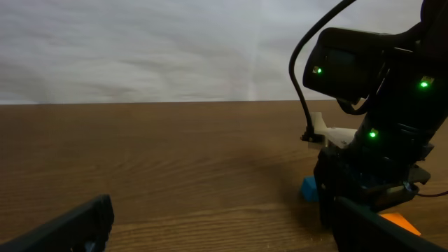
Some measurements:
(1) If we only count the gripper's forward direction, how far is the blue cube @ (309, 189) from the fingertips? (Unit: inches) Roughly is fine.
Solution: About 8 inches.
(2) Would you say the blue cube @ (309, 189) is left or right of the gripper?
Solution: Right.
